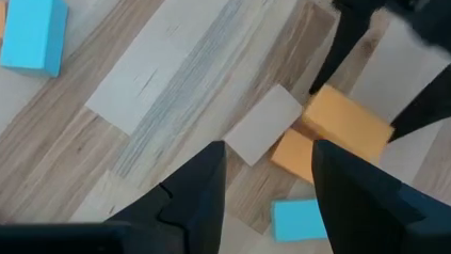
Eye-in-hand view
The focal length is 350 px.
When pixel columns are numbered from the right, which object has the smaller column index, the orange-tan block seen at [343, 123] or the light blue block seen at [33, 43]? the orange-tan block
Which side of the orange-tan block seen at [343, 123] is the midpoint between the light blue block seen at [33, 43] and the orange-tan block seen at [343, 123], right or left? left
